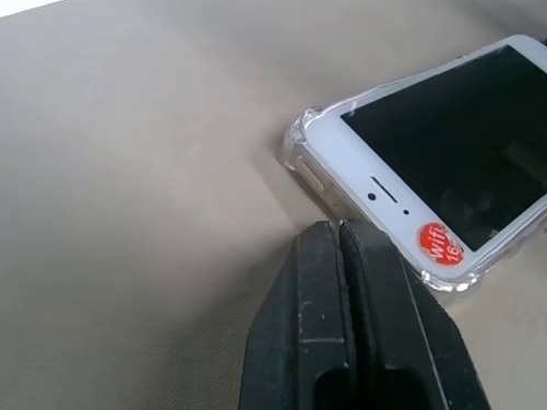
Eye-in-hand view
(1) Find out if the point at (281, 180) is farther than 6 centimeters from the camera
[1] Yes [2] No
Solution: 1
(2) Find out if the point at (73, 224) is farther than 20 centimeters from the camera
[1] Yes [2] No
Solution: 2
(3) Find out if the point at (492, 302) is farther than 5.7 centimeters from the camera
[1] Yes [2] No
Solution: 1
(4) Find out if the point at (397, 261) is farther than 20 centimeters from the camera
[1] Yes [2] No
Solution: 2
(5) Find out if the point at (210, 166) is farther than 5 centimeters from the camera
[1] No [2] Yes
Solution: 2
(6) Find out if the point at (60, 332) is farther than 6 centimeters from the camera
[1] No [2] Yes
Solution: 2
